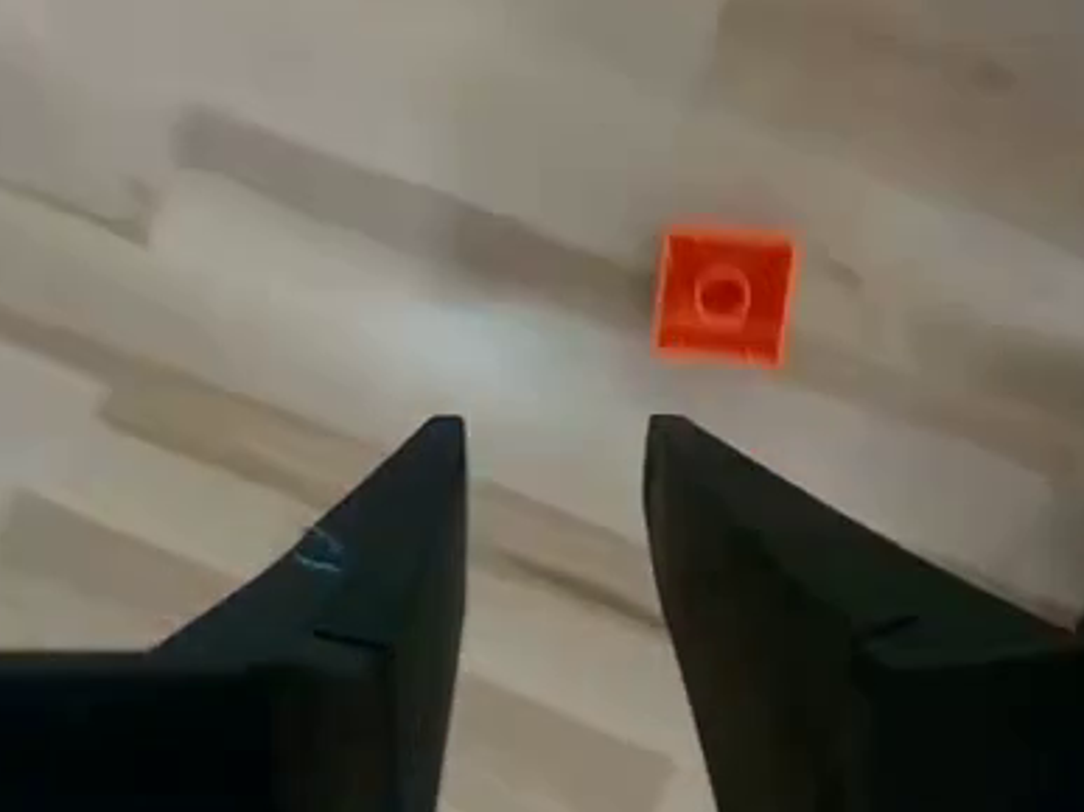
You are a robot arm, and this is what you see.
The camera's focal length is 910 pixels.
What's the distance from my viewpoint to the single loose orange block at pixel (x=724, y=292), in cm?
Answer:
22.0 centimeters
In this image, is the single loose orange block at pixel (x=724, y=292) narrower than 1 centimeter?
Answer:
No
